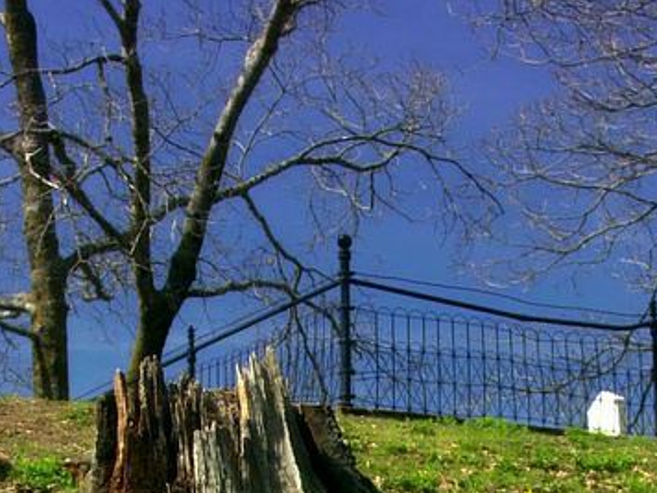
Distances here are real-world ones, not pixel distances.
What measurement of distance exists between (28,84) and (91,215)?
2014mm

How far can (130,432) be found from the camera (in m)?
8.51

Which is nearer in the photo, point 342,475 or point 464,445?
point 342,475

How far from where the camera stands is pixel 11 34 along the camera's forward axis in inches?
590

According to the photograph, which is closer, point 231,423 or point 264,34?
point 231,423

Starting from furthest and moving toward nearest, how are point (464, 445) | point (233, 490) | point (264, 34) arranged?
point (264, 34) > point (464, 445) > point (233, 490)

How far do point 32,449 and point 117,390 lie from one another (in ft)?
7.43

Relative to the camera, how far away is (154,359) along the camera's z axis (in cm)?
886

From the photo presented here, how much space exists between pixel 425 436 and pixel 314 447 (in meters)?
3.80

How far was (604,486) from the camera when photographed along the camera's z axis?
1112 centimetres

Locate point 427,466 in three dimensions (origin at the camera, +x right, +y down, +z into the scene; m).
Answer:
(0.86, 1.90, 10.99)

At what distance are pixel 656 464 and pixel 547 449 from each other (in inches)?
42.1

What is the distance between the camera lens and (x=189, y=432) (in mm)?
8498

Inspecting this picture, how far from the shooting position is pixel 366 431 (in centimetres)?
1225

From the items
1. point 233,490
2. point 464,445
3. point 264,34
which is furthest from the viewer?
point 264,34

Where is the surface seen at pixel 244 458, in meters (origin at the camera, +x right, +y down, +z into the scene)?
(-0.53, 1.35, 8.05)

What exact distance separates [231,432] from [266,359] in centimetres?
73

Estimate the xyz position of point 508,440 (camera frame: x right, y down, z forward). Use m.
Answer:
(1.77, 1.91, 12.51)

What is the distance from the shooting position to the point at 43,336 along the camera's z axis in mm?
14632

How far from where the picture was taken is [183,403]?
28.0 feet

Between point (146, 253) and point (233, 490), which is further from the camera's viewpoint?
point (146, 253)

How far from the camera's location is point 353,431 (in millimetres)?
12143

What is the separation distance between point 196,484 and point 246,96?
23.7 feet
